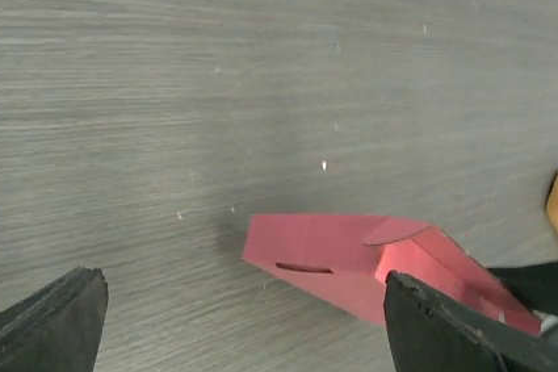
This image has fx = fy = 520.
How far ahead of the fingertips, in the direction they point, is the paper box at (335,255)? In metres, please. Roughly is fine. I'd say 0.05 meters.
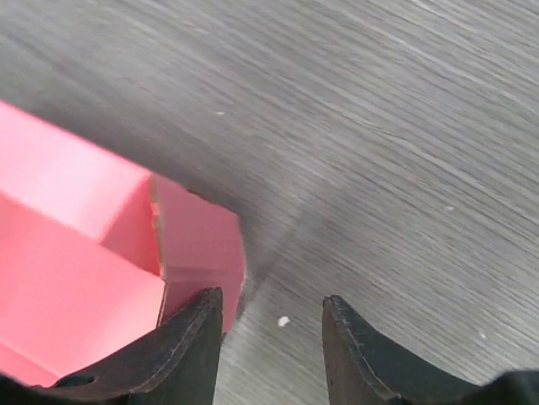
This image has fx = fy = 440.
How far ahead of the fingertips, in the direction they point, is the paper box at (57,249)? In metres, please. Roughly is fine. I'd say 0.05 meters.
